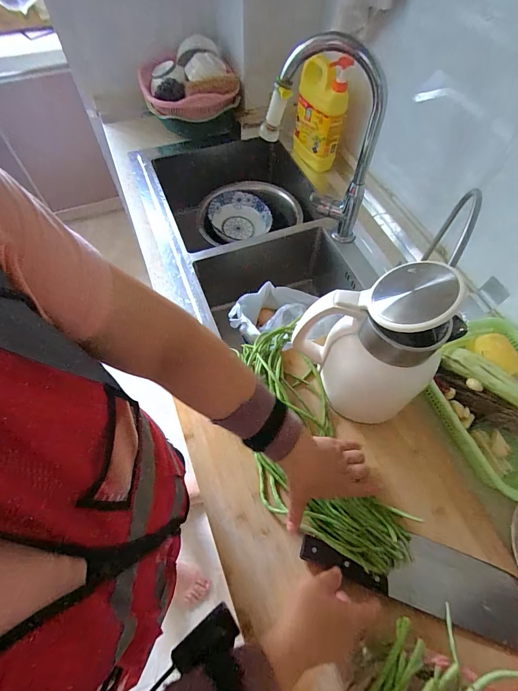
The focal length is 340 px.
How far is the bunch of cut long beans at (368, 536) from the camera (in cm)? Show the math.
Opposite edges: (306, 507), (411, 558)
Physical size: about 16.2 cm
Apparent size = sqrt((411 - 306)^2 + (558 - 507)^2) = 117 px
Distance from the camera = focal length * physical size / apparent size = 340 * 16.2 / 117 = 47.1 cm
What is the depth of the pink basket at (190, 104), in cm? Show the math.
Opposite edges: (137, 73), (238, 104)
Physical size: about 29.0 cm
Apparent size = sqrt((238 - 137)^2 + (104 - 73)^2) = 106 px
Distance from the camera = focal length * physical size / apparent size = 340 * 29.0 / 106 = 93.0 cm
